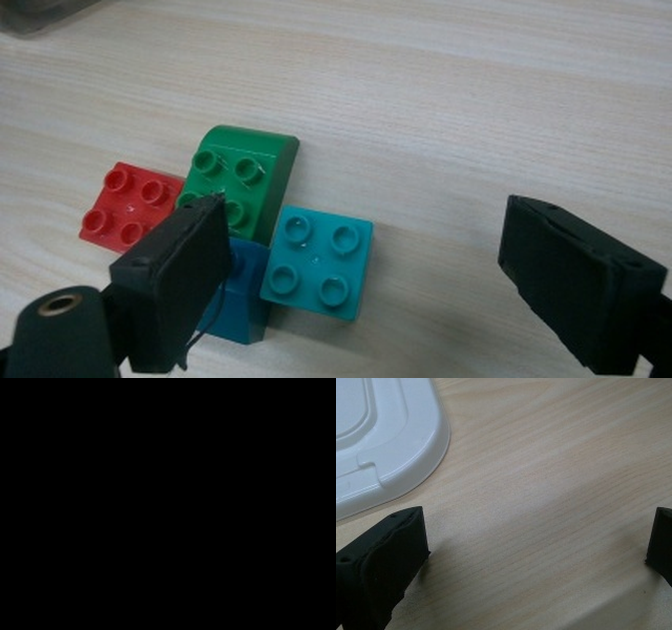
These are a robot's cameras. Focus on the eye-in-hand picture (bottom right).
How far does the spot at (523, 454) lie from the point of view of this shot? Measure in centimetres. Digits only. 12.4
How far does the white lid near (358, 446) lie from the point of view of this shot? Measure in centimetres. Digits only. 12.4
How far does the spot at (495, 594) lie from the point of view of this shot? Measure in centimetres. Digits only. 9.5
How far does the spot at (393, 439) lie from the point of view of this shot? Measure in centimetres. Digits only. 11.6
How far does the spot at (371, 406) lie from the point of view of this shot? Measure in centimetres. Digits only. 13.2
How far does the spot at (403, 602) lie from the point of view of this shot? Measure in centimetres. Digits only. 9.6
